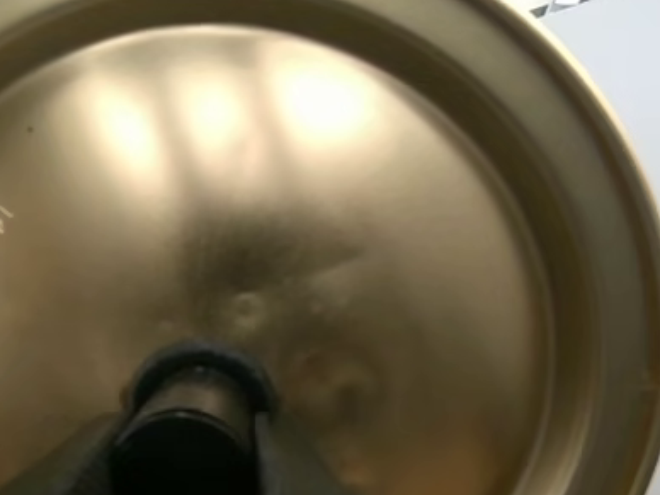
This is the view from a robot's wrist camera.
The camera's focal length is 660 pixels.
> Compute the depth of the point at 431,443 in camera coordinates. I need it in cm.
15.0cm
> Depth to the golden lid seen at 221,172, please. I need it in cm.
14.0cm
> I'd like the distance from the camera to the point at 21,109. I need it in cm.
13.8cm
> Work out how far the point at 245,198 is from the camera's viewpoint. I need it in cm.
14.1cm
